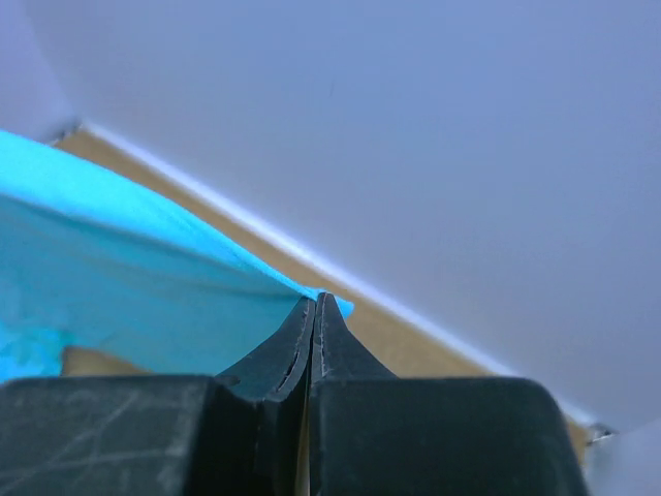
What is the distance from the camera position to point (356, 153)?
520 millimetres

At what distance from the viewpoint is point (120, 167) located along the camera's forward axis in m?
0.843

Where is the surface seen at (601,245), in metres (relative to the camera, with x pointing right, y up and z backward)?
(0.274, 0.006, -0.412)

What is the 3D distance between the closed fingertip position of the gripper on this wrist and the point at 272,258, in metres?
0.599

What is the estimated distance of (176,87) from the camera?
2.121ft

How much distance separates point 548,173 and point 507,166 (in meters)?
0.039

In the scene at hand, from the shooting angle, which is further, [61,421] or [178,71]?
[178,71]

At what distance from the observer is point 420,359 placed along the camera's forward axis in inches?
25.44

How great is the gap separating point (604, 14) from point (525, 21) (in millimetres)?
55

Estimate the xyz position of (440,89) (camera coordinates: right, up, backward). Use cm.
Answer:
(10.8, 16.1, -40.5)

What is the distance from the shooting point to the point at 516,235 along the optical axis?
1.514ft

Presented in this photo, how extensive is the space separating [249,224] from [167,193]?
186 mm

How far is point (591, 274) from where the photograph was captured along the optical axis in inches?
17.28

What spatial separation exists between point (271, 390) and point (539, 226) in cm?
44.1

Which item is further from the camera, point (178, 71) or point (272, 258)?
point (272, 258)

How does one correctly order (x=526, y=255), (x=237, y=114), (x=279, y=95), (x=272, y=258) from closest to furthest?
(x=526, y=255) → (x=279, y=95) → (x=237, y=114) → (x=272, y=258)

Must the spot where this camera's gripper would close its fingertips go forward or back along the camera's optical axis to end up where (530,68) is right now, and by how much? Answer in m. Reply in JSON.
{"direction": "forward", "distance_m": 0.199}

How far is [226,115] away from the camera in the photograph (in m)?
0.619

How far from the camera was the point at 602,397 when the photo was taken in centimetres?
54.7

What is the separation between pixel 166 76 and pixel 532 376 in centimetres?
72.8

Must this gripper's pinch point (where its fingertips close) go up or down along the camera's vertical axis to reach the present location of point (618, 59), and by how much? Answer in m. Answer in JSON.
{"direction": "up", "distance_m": 0.166}

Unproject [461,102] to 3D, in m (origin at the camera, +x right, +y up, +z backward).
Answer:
(0.127, 0.146, -0.401)

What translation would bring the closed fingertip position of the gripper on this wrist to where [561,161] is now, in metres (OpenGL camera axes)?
(0.221, 0.103, -0.233)

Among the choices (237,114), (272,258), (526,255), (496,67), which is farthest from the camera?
(272,258)

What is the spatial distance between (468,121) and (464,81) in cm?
4.1

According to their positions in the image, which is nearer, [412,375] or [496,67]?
[496,67]

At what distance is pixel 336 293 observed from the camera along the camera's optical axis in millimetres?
706
